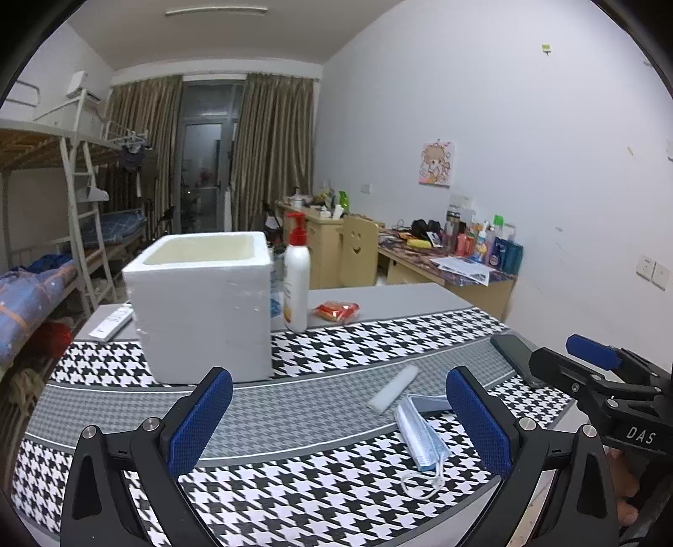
Which one is more distant from the lens: the point at <416, 439> or the point at <147, 154>?
A. the point at <147, 154> B. the point at <416, 439>

A

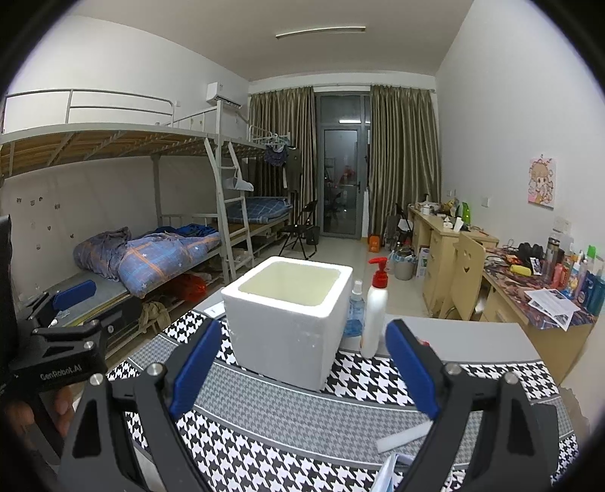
Which one is more distant from the lens: the point at <253, 168> or the point at <208, 260>?
A. the point at <253, 168> B. the point at <208, 260>

A

